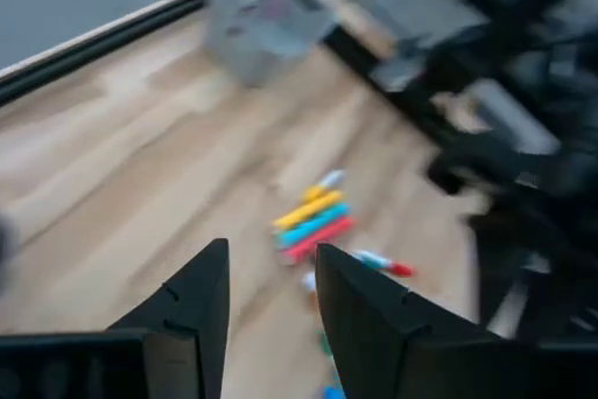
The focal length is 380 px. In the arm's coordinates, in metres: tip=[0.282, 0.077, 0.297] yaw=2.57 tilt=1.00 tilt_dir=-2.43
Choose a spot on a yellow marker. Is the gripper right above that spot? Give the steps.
Yellow marker: at (295, 217)
Going straight down, the gripper lands at: (120, 383)
Error right in the picture ≈ 0.171 m
Error up in the picture ≈ 0.190 m
Picture right, in the arm's axes = (cos(yaw), sin(yaw)) = (cos(2.57), sin(2.57)) = (-0.841, 0.541)
Picture up, in the arm's axes = (-sin(yaw), cos(yaw)) = (-0.541, -0.841)
Move = error right × picture right + error up × picture up = 0.171 × (-0.841, 0.541) + 0.190 × (-0.541, -0.841) = (-0.247, -0.067) m
New position = tip + move = (0.282, 0.077) + (-0.247, -0.067) = (0.035, 0.010) m
Length of the move = √((-0.247)² + (-0.067)²) = 0.256 m
Lined up (within 0.02 m)? 0.256 ≥ 0.02, so no
